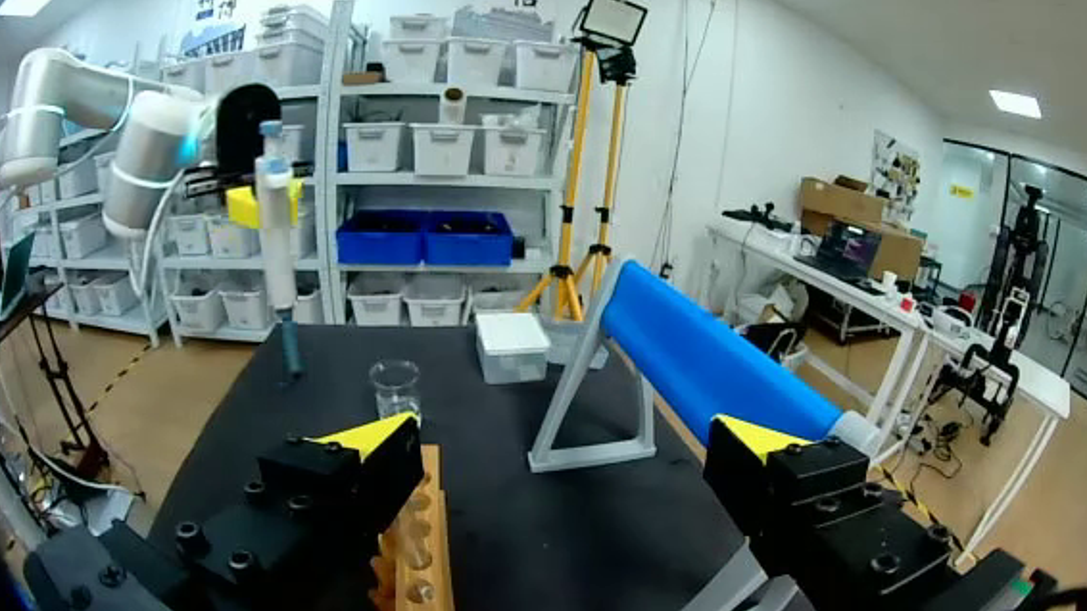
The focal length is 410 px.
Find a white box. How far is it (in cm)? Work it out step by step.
Position in the image: (513, 346)
Opposite edges: (477, 348), (548, 348)
Size in pixels = 548 − 477 = 71 px
Real size ≈ 11.0 cm
Distance = focal length × real size / size in pixels = 410 × 11.0 / 71 = 63.5 cm
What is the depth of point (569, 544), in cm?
34.9
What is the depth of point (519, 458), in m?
0.47
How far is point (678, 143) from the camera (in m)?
2.53
